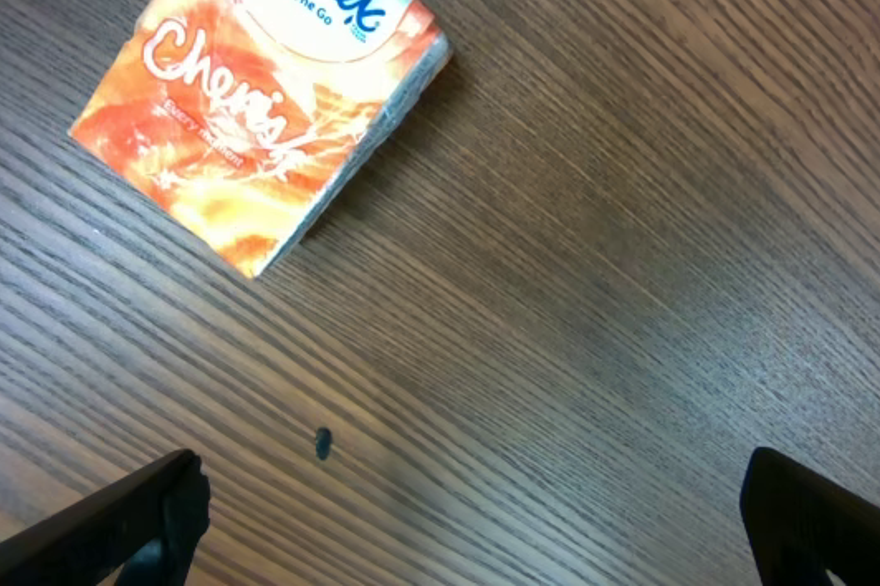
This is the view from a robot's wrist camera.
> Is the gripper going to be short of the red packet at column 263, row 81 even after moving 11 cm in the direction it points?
no
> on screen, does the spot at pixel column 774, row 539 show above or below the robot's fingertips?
below
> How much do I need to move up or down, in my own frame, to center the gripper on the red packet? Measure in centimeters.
up: 6 cm
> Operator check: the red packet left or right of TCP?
left
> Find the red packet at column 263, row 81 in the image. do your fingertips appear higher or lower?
lower
